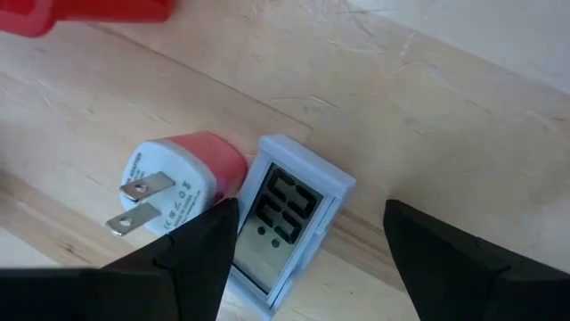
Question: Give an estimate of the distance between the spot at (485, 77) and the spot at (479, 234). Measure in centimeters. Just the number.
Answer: 5.3

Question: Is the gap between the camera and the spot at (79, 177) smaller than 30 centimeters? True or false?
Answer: true

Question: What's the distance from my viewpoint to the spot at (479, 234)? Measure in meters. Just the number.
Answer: 0.099

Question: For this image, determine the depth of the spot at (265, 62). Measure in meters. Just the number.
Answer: 0.103

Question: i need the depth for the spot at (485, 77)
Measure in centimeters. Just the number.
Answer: 8.9

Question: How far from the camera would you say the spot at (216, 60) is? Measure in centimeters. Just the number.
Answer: 10.7

